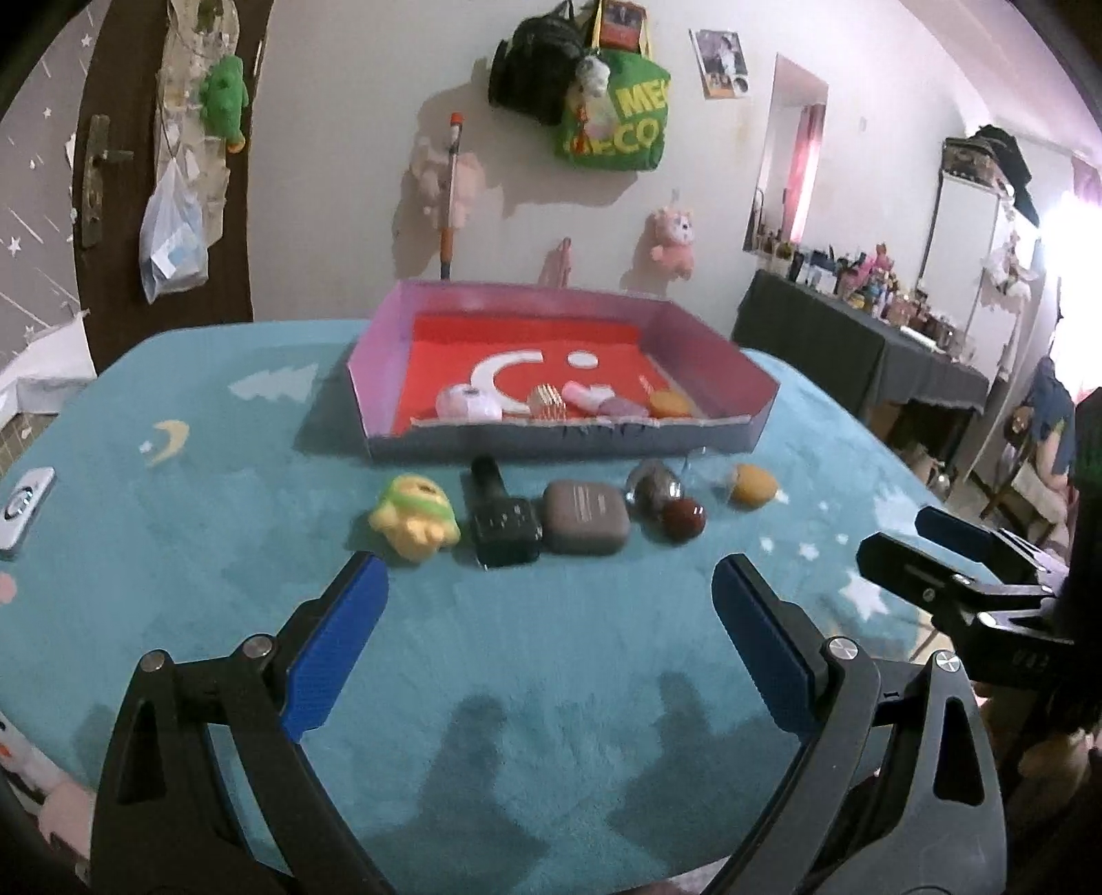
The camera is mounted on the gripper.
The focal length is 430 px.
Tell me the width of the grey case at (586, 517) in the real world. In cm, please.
5 cm
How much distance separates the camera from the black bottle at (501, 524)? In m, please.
0.21 m
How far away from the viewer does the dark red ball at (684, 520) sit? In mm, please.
236 mm
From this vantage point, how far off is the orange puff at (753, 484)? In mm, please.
278 mm
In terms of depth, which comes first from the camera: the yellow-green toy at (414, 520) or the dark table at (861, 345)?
The yellow-green toy
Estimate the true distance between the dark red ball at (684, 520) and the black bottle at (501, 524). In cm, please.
11 cm
